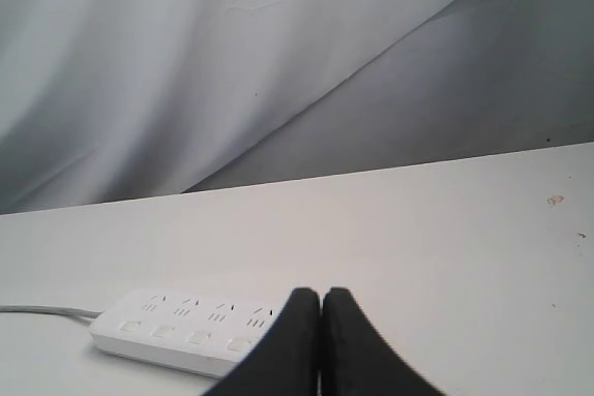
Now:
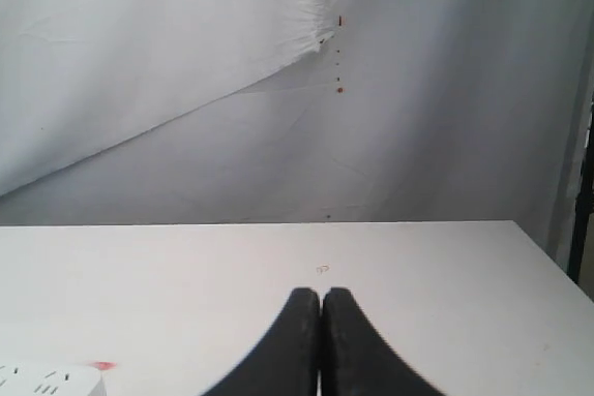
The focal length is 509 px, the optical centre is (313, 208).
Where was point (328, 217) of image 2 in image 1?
[549, 141]
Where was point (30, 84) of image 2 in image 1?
[242, 54]
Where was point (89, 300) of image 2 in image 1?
[318, 245]
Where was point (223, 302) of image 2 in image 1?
[443, 241]
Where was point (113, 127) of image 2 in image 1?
[315, 81]
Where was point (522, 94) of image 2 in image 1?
out of view
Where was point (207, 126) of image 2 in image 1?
[404, 63]
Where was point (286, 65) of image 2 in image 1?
out of view
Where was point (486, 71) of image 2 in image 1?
out of view
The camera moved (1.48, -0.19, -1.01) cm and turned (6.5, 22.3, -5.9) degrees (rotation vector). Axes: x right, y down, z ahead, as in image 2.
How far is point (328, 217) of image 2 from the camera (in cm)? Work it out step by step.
Match in image 1: (549, 141)
Lens distortion: small
Without the rotation = (549, 141) rotated by (-6.5, -22.3, 5.9) degrees = (337, 216)
Shift in x = 337 - 328 = 9 px, too small to triangulate
Depth by eye ≈ 96.1 cm
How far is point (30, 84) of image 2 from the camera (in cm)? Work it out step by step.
Match in image 1: (242, 54)
Lens distortion: small
Without the rotation = (242, 54) rotated by (-6.5, -22.3, 5.9) degrees = (39, 81)
Shift in x = 39 - 30 = 9 px, too small to triangulate
Depth by eye ≈ 82.9 cm
